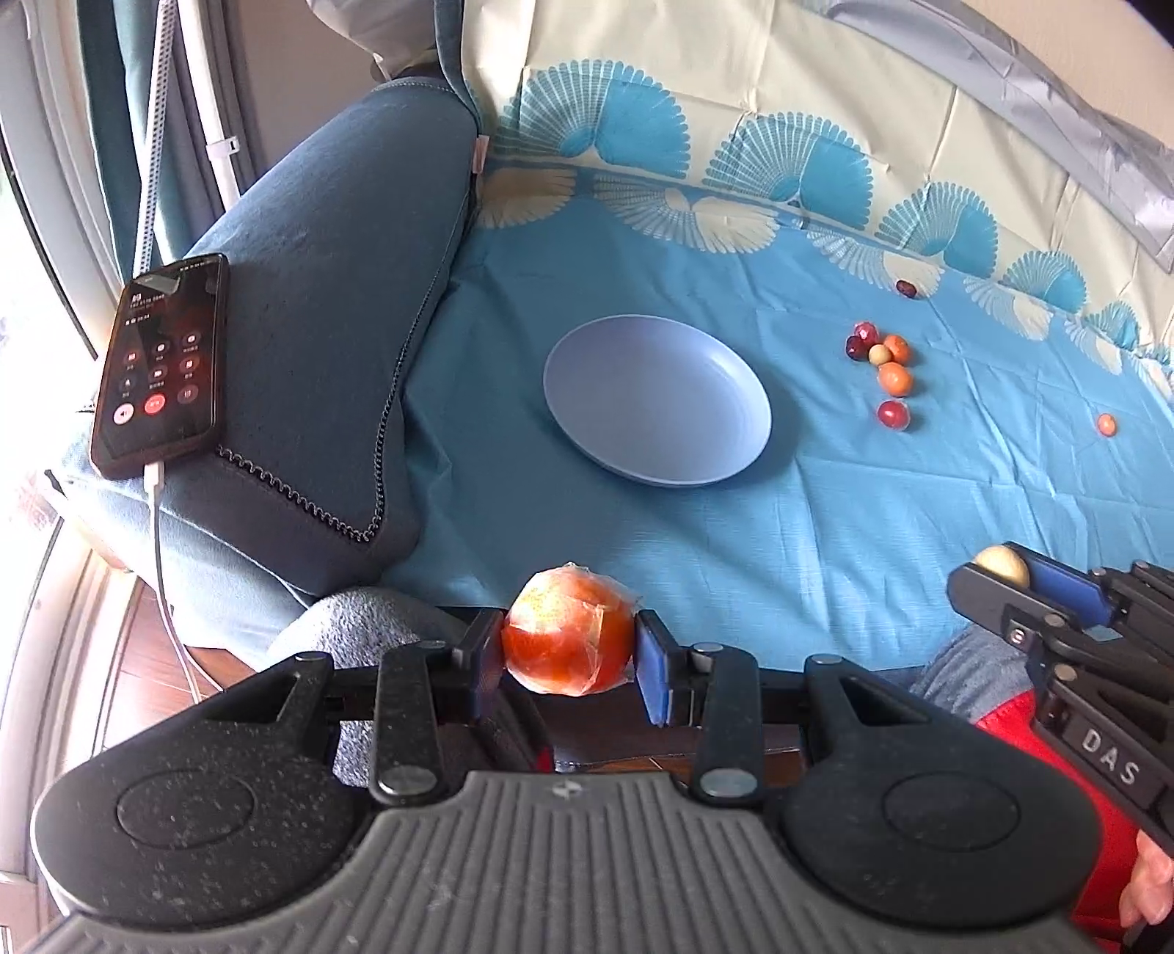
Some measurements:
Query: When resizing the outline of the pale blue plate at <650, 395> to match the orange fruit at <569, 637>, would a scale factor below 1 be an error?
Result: No.
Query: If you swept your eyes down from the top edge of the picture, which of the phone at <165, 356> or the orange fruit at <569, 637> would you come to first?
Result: The phone.
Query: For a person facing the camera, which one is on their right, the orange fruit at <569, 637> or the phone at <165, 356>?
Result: The phone.
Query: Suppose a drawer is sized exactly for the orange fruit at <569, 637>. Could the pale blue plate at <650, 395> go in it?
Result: No.
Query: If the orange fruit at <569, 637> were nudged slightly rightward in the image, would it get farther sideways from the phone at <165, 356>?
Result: Yes.
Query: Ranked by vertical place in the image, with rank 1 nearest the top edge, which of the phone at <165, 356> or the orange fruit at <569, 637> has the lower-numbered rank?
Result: The phone.
